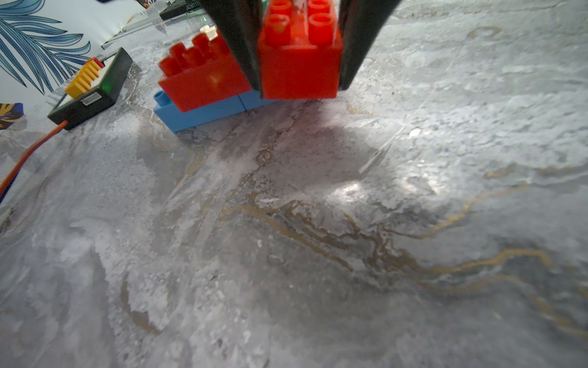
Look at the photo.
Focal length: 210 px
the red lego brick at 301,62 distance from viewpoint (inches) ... 3.1
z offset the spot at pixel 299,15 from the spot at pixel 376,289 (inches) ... 0.9
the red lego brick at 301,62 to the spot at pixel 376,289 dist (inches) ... 3.2
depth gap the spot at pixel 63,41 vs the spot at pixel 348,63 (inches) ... 14.7
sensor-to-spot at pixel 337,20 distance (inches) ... 3.2
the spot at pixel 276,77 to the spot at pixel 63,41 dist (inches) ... 26.5
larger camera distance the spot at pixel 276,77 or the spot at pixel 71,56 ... spot at pixel 71,56
